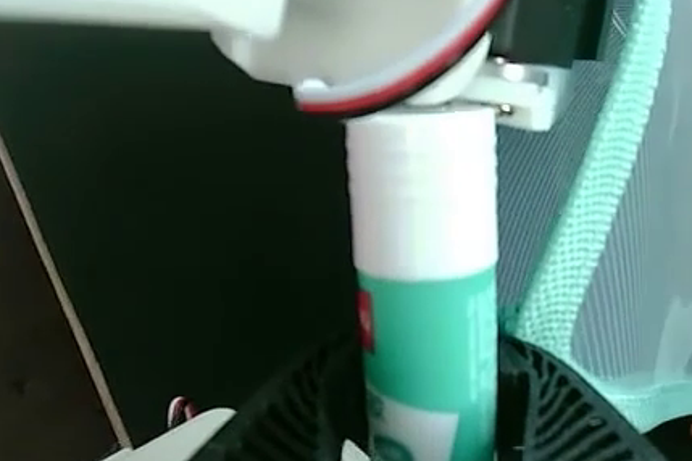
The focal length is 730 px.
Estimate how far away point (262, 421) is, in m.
0.101
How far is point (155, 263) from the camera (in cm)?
38.9
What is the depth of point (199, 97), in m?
0.427
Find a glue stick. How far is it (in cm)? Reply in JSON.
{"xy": [423, 166], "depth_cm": 10.1}
